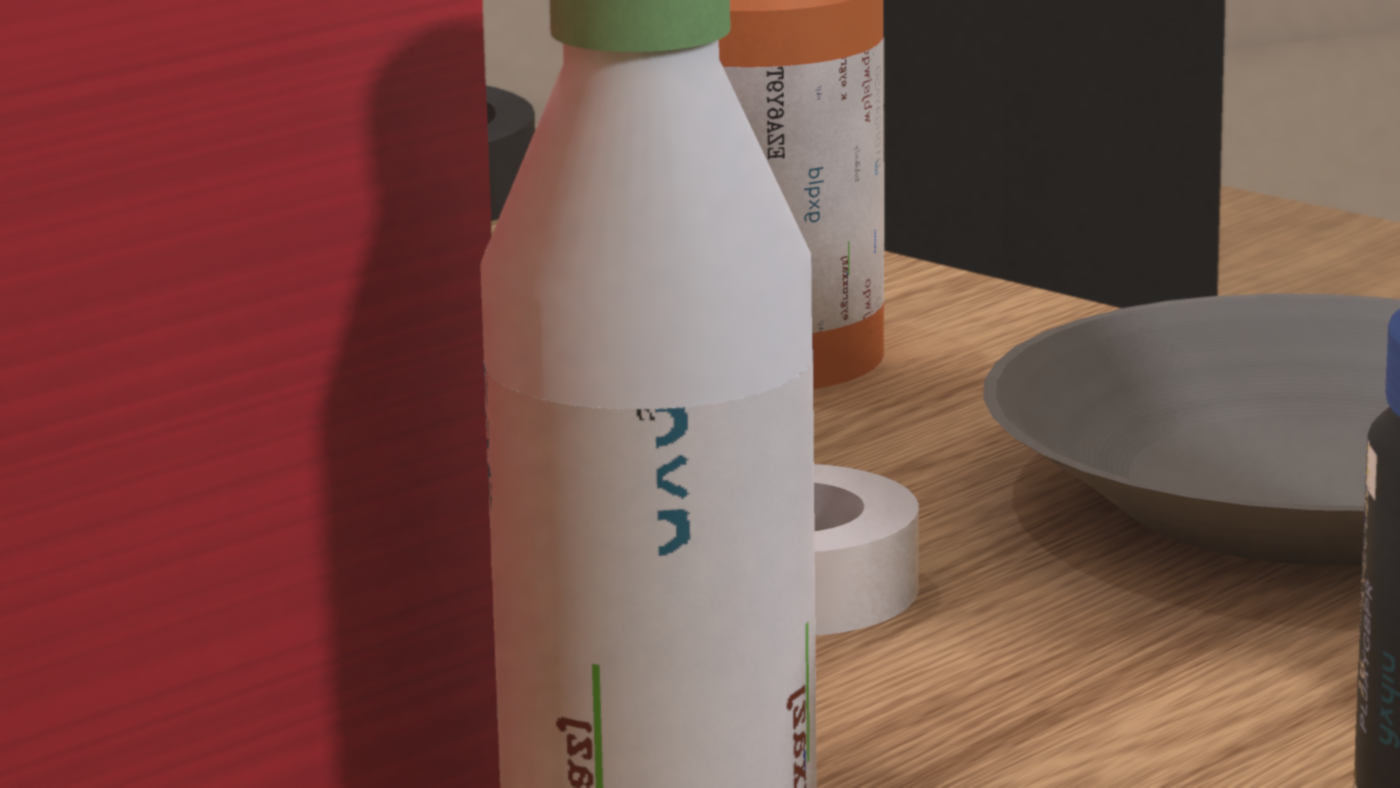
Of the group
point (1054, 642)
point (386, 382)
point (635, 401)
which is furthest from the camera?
point (1054, 642)

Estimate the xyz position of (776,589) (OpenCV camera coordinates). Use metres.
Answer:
(0.013, 0.033, 0.634)

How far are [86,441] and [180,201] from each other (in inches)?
1.68

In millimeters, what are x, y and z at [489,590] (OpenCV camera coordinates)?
(-39, 36, 688)

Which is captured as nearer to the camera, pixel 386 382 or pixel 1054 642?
pixel 386 382

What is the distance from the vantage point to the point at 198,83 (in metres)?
0.62

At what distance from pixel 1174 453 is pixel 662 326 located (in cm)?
29.9

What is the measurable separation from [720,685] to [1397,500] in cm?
12.5

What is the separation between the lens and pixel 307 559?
657 millimetres

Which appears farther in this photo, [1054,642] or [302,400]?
[1054,642]

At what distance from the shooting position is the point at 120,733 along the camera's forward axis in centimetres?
63.8

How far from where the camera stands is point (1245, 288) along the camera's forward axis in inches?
112.42

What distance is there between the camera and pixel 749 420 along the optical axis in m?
0.62

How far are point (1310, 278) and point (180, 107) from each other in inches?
91.64

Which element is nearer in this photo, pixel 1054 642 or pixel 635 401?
pixel 635 401

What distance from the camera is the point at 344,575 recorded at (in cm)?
66.4

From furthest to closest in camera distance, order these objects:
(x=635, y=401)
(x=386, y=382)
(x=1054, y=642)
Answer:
(x=1054, y=642)
(x=386, y=382)
(x=635, y=401)

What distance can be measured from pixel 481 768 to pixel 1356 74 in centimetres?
431.8

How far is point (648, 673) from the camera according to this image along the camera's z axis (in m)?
0.63

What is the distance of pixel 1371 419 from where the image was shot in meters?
0.90

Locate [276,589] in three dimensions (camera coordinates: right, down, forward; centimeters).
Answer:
(-7.4, 3.4, 65.4)

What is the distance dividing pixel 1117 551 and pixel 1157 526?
0.43 inches

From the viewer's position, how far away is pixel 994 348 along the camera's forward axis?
3.196 ft
